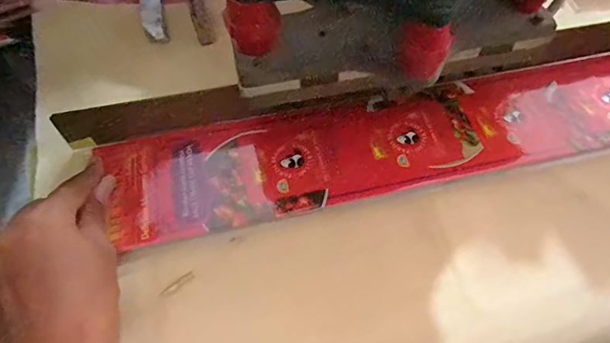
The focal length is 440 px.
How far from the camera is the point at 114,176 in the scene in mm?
381

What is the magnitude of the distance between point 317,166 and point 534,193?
191 mm

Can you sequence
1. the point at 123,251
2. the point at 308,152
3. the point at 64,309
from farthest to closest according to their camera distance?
the point at 308,152 > the point at 123,251 > the point at 64,309

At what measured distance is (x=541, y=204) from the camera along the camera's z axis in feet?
1.197

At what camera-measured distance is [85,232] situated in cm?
32.0

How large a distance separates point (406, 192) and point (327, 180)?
0.225 feet

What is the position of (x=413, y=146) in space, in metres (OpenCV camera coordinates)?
(0.099, -0.023, 0.390)

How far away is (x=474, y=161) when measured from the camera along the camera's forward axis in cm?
38.1

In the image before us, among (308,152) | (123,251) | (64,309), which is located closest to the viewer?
(64,309)

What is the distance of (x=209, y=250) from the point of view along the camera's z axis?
1.125 feet

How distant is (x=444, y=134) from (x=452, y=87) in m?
0.056

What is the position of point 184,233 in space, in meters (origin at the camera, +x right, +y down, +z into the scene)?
(-0.094, 0.049, 0.354)

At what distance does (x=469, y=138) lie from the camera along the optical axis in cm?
38.9

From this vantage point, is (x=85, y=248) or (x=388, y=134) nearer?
(x=85, y=248)

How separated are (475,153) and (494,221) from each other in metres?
0.063

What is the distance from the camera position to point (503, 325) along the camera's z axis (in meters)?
0.321

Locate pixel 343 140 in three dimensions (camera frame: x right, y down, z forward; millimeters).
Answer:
(35, -28, 391)

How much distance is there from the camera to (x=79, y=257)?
11.96 inches

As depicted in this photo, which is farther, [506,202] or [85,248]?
[506,202]

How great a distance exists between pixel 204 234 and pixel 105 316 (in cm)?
8.7

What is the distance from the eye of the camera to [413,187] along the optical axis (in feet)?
1.219

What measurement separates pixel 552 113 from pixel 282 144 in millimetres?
259

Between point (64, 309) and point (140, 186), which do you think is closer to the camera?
point (64, 309)
